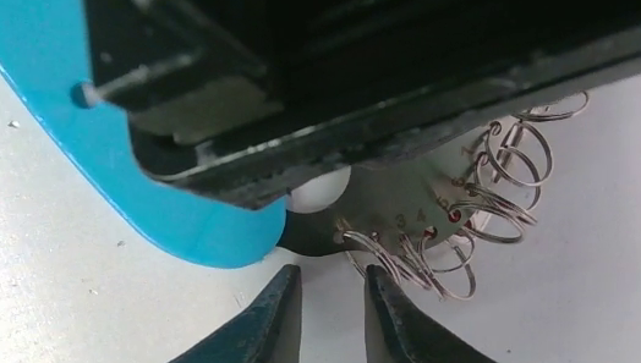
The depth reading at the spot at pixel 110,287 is 14 centimetres.
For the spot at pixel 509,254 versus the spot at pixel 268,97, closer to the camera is the spot at pixel 268,97.
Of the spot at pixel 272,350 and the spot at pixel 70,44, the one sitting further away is the spot at pixel 70,44.
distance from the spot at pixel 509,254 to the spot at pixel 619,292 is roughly 5 centimetres
